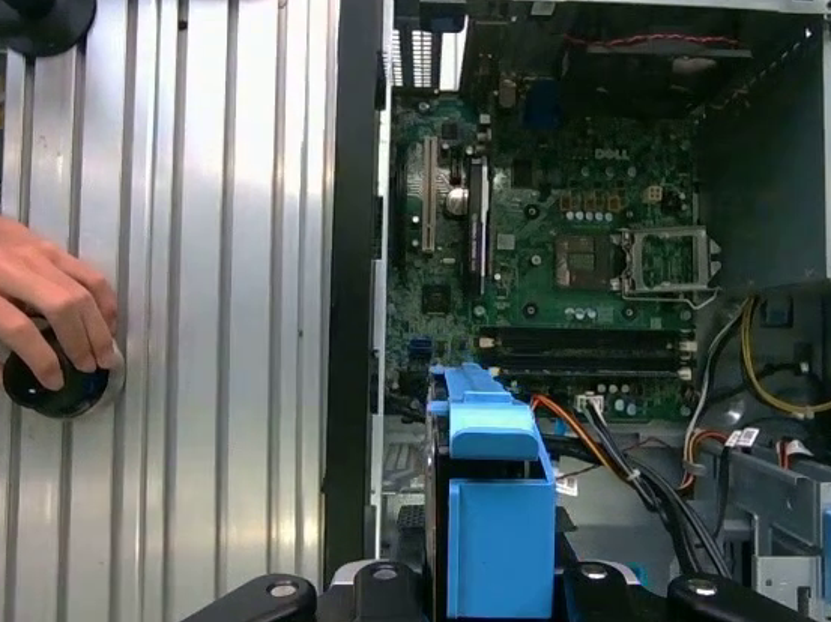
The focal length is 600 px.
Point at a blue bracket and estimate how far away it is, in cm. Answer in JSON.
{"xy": [501, 529], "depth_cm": 11.1}
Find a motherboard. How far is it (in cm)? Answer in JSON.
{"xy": [552, 260], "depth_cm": 45.2}
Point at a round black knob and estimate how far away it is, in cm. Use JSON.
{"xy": [80, 391], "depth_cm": 42.1}
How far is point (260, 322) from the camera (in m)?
0.463
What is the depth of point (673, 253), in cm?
45.2
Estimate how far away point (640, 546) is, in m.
0.459
